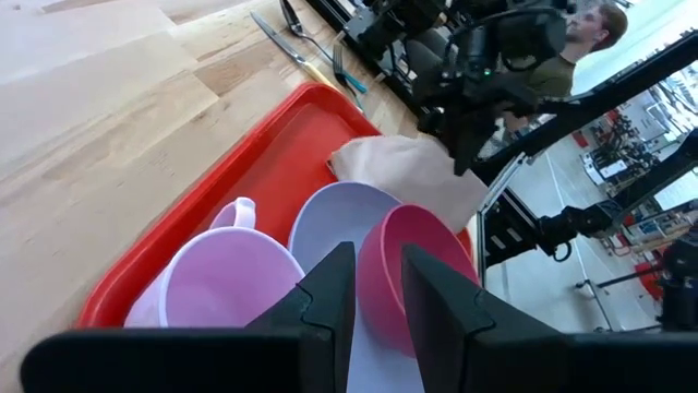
Estimate the true distance between the surface at 87,185 and the surface at 149,290.
12.1 centimeters.

Estimate the true distance between the surface at 13,213 and the surface at 283,33.
43.2 centimeters.

Estimate the true distance between the surface at 565,38 and the surface at 193,212.
47.3 centimeters.

Tell me which of the surface at 565,38 and the surface at 283,33 sits nearer to the lens.
The surface at 565,38.

Let me know the depth of the surface at 149,290.
18.4 centimeters.

How far away does the surface at 587,176 sit from the point where this was shot?
488.5 centimeters.

Which is closest to the camera between the surface at 13,213 and the surface at 193,212?
The surface at 13,213.

